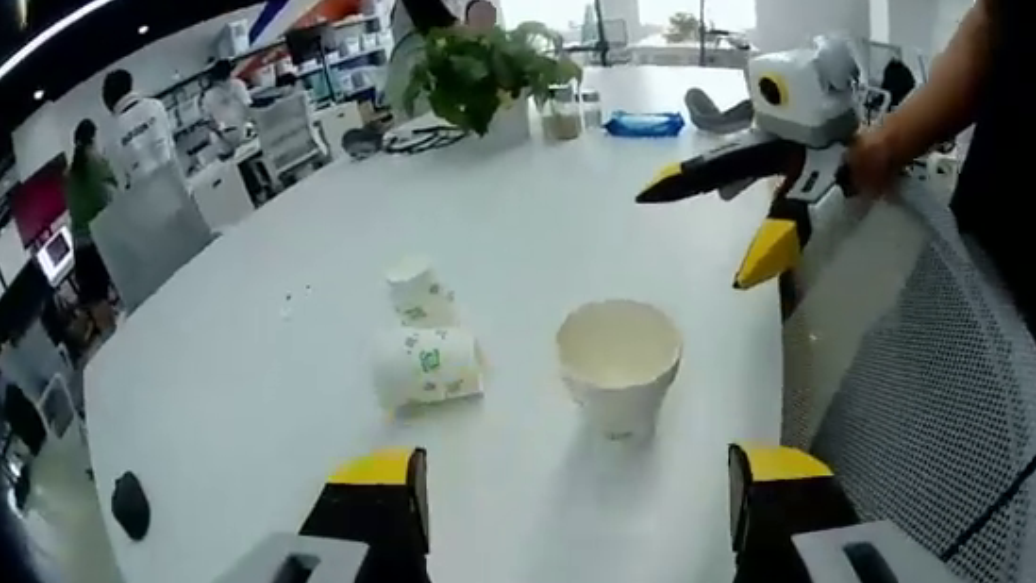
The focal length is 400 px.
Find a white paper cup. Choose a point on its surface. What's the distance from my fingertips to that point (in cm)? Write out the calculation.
Where the fingertips would meet: at (567, 417), depth ≈ 12.4 cm
White paper cup: at (618, 348), depth ≈ 24.7 cm
Ahead = object depth - fingertip depth = 24.7 - 12.4 = 12.3 cm
Right of the fingertips ≈ 3.0 cm
Down from the fingertips ≈ 0.3 cm
Straight-line distance = √(ahead² + right² + down²) = √(12.3² + 3.0² + 0.3²) = 12.7 cm
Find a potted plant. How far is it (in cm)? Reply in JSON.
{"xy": [484, 74], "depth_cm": 71.9}
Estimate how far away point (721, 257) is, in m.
0.451
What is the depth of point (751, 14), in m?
4.113
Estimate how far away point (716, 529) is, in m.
0.207
